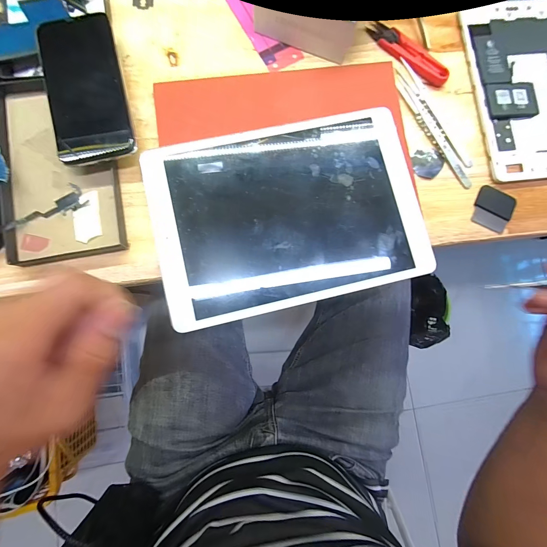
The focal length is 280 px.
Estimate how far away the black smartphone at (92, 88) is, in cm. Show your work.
Edges: (69, 18), (99, 161)
True size parallel to the image plane ≈ 13.1 cm
Apparent size = √((99 − 69)² + (161 − 18)²) = 146 px
Distance from the camera = focal length × true size ÷ apparent size = 280 × 13.1 ÷ 146 = 25.1 cm
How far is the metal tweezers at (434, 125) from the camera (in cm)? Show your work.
Edges: (396, 64), (470, 187)
True size parallel to the image plane ≈ 14.8 cm
Apparent size = √((470 − 396)² + (187 − 64)²) = 144 px
Distance from the camera = focal length × true size ÷ apparent size = 280 × 14.8 ÷ 144 = 28.8 cm
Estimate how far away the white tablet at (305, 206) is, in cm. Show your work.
Edges: (155, 243), (411, 180)
True size parallel to the image plane ≈ 24.5 cm
Apparent size = √((411 − 155)² + (243 − 180)²) = 264 px
Distance from the camera = focal length × true size ÷ apparent size = 280 × 24.5 ÷ 264 = 26.0 cm
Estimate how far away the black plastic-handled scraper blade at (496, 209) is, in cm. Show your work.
Edges: (474, 200), (511, 218)
True size parallel to the image plane ≈ 4.1 cm
Apparent size = √((511 − 474)² + (218 − 200)²) = 41 px
Distance from the camera = focal length × true size ÷ apparent size = 280 × 4.1 ÷ 41 = 28.0 cm
